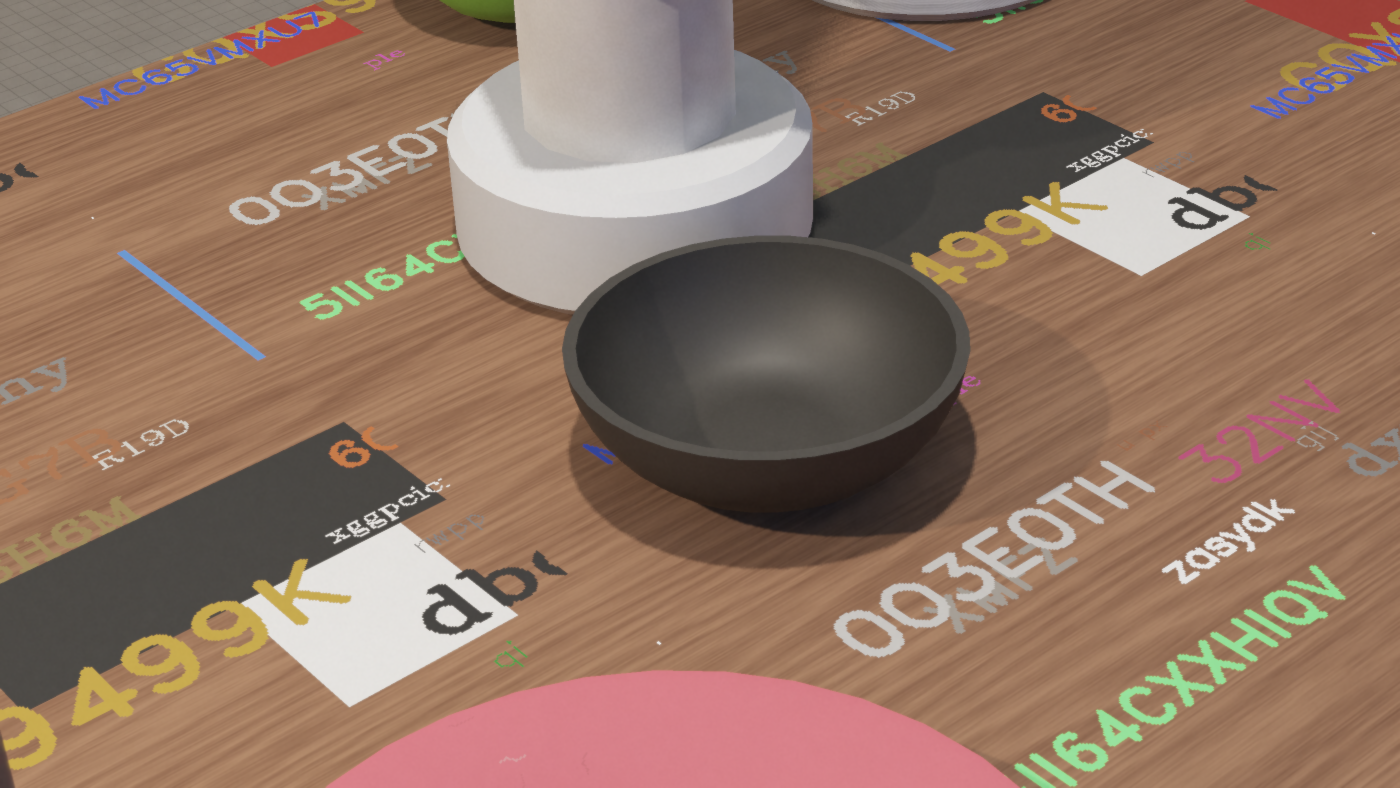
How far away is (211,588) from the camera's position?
0.518 meters

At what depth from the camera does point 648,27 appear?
0.572 meters

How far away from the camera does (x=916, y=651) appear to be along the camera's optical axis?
0.493 m

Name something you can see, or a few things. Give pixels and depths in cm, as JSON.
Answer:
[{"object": "bowl", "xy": [766, 369], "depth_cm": 56.9}]

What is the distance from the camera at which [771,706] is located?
18.06 inches

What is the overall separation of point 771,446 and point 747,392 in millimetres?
22

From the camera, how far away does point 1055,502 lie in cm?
53.3

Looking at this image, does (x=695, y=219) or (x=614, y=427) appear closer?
(x=614, y=427)

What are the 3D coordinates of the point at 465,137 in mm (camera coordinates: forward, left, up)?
(605, 58, 63)

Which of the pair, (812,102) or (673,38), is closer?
(673,38)

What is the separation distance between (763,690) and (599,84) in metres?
0.179

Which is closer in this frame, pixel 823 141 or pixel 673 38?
pixel 673 38

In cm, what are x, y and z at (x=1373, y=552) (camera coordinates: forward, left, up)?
(51.5, -14.1, -3.3)

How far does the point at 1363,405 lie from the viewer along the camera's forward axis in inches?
21.99

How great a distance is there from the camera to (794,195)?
603mm

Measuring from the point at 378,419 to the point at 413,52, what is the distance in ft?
0.618

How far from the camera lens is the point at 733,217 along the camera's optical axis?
1.926ft

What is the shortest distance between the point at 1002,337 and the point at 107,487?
0.211m
